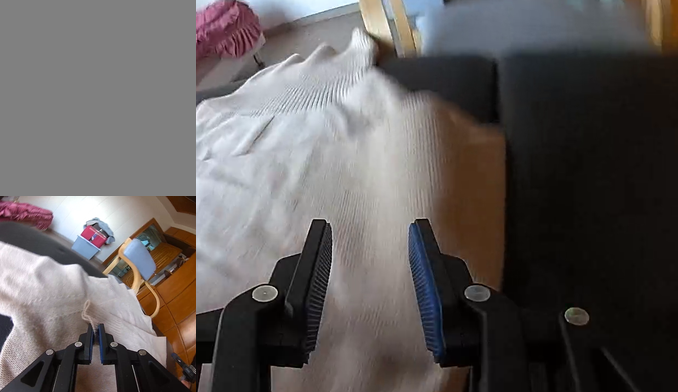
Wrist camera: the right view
Pixel 297,190 and pixel 407,304: distance (centimeters)? Leave out the unit.

12.7

How much distance separates the camera from pixel 407,304 (centimeters)? Leave out the unit.

16.4

Work out how far pixel 228,15 is from pixel 619,304. Use centimeters. Leave out the unit.

203.3

Report the depth value at pixel 376,177. Use centimeters. Leave out the unit.

22.4

